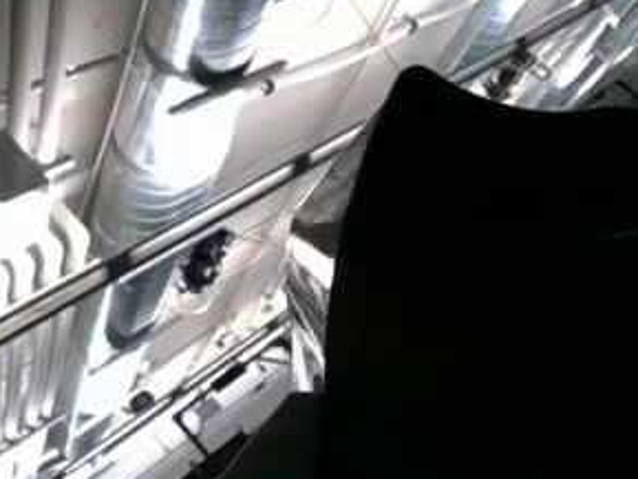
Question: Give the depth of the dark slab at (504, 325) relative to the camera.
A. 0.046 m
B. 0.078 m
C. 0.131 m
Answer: C

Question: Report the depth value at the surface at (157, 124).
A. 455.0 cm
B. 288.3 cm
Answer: B

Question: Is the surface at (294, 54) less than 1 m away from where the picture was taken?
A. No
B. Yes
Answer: A

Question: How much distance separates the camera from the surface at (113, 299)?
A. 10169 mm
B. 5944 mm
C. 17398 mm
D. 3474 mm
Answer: D

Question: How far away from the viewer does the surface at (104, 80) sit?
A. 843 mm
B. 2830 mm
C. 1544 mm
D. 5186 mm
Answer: B

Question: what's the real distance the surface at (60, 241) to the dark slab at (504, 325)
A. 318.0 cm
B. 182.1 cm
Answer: A

